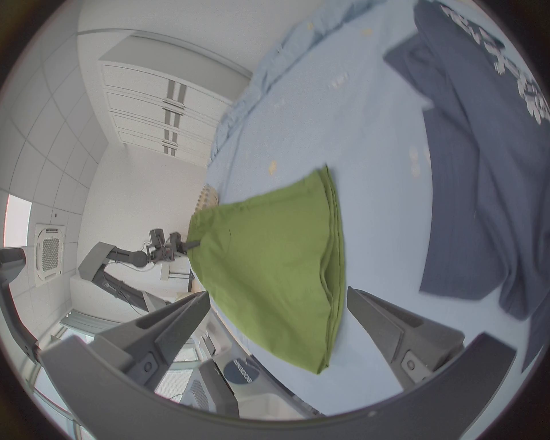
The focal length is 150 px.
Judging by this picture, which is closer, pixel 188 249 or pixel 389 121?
pixel 389 121

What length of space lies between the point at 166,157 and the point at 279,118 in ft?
10.027

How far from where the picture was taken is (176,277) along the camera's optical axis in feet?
9.790

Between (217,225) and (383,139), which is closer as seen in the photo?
(383,139)

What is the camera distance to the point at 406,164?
12.1 centimetres

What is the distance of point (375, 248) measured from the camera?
0.450 feet

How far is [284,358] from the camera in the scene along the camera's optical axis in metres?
0.148

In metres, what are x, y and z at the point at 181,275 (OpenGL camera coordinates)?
(-2.212, -1.297, -3.071)

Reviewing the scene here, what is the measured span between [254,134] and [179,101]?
1355 mm

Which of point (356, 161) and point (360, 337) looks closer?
point (360, 337)

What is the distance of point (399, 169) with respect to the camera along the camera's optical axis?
0.127 metres

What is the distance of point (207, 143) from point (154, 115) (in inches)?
30.88

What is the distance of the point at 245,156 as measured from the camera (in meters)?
0.515

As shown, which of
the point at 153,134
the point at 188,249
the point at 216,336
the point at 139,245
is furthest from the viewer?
the point at 139,245

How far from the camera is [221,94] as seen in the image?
106.3cm

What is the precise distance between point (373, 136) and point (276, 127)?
296 mm

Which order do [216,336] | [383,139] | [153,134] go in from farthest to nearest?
1. [153,134]
2. [216,336]
3. [383,139]

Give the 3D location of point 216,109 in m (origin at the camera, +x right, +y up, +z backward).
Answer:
(-0.588, 1.120, -1.229)

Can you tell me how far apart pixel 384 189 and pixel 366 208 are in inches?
1.19

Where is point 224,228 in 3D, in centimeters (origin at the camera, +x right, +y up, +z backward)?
(-14.6, -2.4, -42.5)

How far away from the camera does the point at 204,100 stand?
109.7cm

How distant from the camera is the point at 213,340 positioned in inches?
14.09

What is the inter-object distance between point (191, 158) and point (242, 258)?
2520mm
